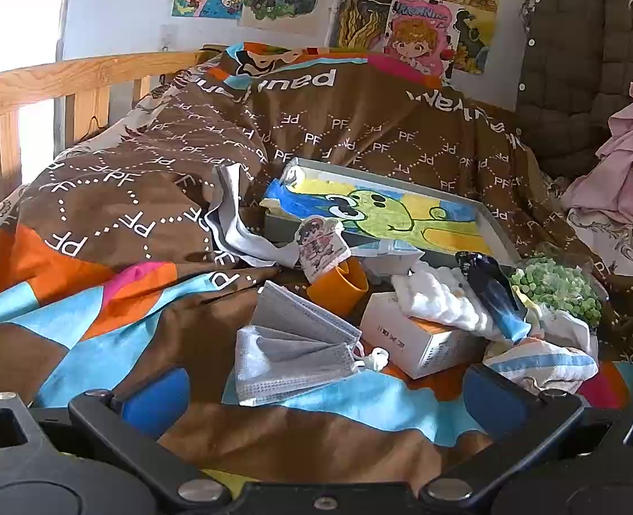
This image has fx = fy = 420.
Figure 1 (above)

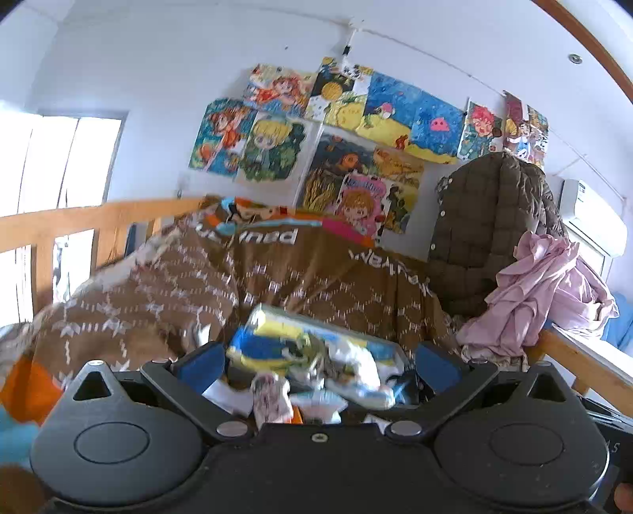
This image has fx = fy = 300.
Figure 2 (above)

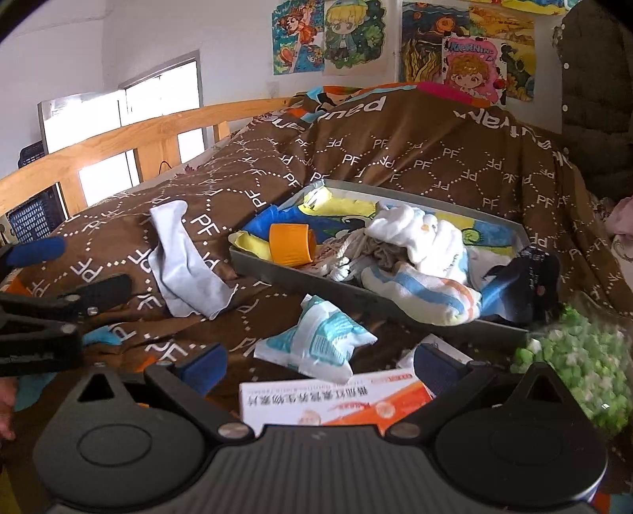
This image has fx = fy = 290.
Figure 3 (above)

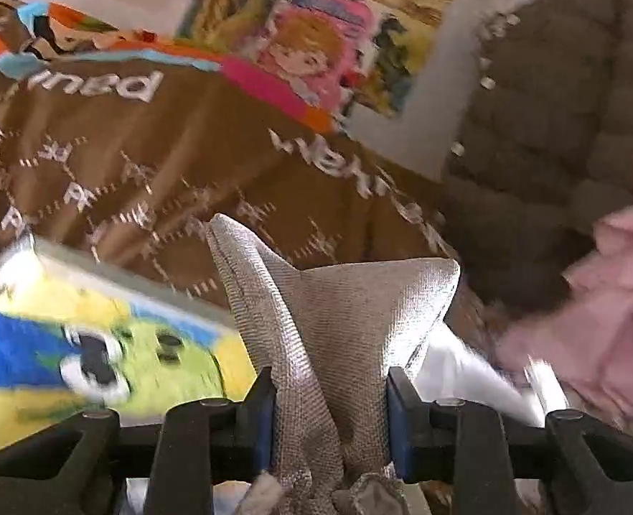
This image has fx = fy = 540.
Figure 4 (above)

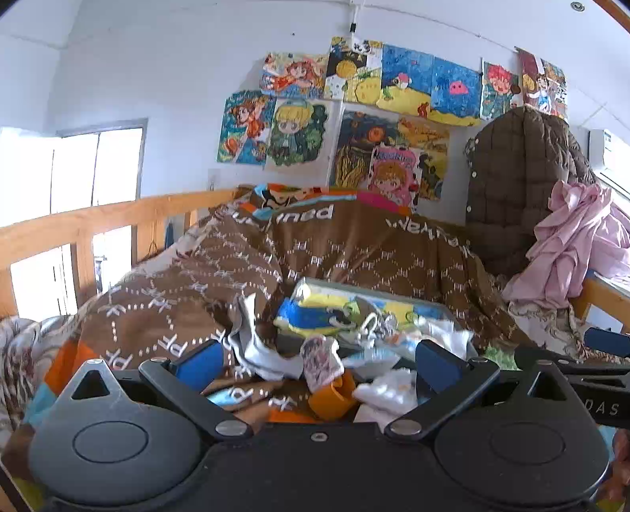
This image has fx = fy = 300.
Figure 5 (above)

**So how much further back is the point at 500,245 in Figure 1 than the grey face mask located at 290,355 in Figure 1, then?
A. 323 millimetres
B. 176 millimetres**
A

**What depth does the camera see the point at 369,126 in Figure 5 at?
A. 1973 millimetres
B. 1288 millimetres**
B

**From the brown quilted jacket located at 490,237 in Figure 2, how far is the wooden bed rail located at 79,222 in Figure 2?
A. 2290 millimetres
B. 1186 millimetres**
B

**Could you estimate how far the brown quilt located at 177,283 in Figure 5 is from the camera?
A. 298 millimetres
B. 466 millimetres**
B

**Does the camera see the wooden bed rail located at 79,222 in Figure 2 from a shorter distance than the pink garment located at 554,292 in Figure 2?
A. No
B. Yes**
B

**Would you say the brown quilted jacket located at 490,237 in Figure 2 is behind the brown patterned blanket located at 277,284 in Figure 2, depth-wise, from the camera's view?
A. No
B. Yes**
B

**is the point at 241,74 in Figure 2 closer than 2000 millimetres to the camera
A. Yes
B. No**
A

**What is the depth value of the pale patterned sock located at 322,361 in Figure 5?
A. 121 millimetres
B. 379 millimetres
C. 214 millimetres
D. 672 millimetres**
B

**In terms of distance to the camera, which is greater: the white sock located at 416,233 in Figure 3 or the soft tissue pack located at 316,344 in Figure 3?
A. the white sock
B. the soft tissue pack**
A

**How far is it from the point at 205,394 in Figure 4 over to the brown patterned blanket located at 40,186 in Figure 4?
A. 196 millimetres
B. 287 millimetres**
B

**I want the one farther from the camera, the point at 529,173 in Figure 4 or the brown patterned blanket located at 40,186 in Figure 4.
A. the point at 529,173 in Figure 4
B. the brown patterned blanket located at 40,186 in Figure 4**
A

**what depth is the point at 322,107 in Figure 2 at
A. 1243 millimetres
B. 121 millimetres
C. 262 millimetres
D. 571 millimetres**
A

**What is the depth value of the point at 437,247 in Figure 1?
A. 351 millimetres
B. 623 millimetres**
B

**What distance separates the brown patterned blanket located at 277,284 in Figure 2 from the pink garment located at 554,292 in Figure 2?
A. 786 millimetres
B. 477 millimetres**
A

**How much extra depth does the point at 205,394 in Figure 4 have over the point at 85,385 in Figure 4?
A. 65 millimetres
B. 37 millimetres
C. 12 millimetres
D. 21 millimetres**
A

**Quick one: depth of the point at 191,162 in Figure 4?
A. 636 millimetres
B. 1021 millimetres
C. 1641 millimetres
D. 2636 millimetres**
A

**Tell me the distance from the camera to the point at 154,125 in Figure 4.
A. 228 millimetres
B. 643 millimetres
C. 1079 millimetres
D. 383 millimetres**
B

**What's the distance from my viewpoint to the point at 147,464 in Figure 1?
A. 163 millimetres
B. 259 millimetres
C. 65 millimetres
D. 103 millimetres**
C

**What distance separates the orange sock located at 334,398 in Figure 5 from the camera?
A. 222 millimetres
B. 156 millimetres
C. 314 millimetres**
C

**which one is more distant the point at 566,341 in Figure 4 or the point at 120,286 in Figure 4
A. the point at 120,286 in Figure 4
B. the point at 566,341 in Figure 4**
B

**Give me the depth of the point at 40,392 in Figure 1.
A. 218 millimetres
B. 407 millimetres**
A

